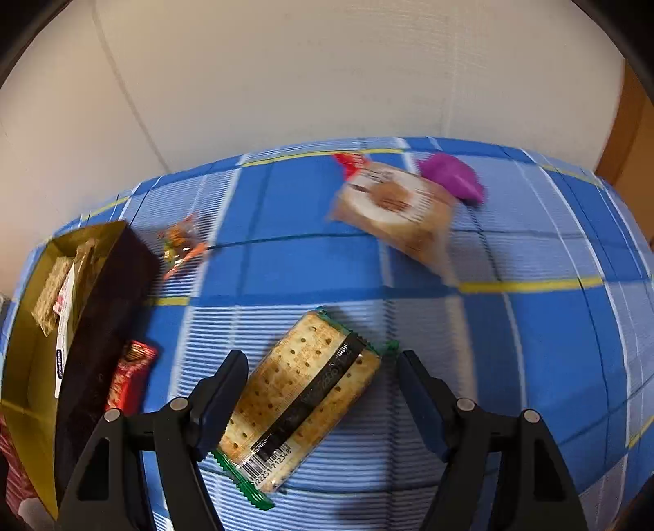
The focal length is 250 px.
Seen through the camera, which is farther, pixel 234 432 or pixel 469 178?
pixel 469 178

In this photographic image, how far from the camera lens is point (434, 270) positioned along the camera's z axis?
14.7 cm

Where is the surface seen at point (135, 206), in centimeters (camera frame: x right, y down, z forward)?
(-23.6, -10.0, 24.3)

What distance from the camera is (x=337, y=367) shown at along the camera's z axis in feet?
0.36

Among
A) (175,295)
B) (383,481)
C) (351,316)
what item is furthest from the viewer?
(175,295)

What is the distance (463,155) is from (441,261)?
0.15 m

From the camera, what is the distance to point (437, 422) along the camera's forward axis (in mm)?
67

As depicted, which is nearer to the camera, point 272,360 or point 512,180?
point 272,360

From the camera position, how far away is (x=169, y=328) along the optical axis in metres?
0.15

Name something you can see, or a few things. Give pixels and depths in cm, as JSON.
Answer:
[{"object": "cracker packet", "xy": [305, 398], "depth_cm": 10.5}, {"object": "desk", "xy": [531, 327], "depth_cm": 11.6}]

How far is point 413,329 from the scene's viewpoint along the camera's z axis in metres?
0.13

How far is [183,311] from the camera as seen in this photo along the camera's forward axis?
0.16m

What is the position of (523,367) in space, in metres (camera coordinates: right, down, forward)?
(0.118, 0.048, 0.106)

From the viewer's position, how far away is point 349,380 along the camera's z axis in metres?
0.11

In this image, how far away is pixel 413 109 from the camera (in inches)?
9.15

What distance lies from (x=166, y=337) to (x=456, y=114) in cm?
38.2

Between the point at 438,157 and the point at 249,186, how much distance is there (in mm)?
168

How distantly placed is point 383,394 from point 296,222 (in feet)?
0.43
